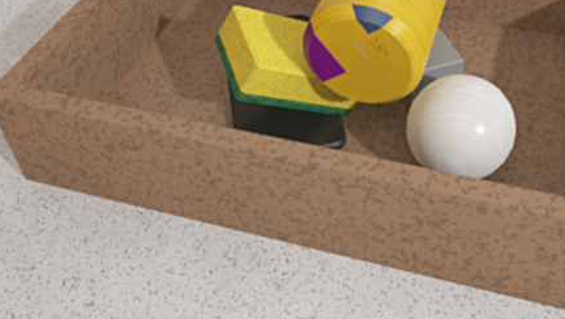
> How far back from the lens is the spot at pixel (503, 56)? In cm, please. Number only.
51.3
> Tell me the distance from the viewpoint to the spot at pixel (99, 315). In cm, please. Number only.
39.5
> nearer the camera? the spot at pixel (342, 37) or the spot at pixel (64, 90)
spot at pixel (342, 37)
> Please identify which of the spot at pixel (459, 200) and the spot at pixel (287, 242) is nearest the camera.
spot at pixel (459, 200)
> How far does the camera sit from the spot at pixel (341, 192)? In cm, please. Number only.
36.4
